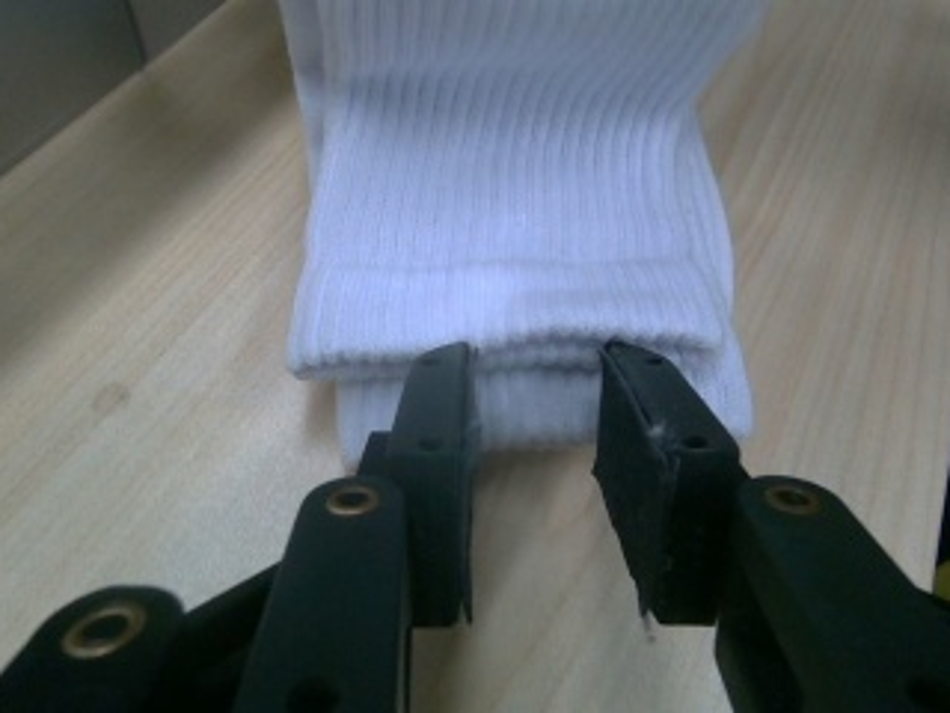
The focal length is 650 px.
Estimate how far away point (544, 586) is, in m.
0.113
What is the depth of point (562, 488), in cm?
12.1
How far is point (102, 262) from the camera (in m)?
0.127
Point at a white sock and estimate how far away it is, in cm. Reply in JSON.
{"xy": [521, 230], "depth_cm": 10.5}
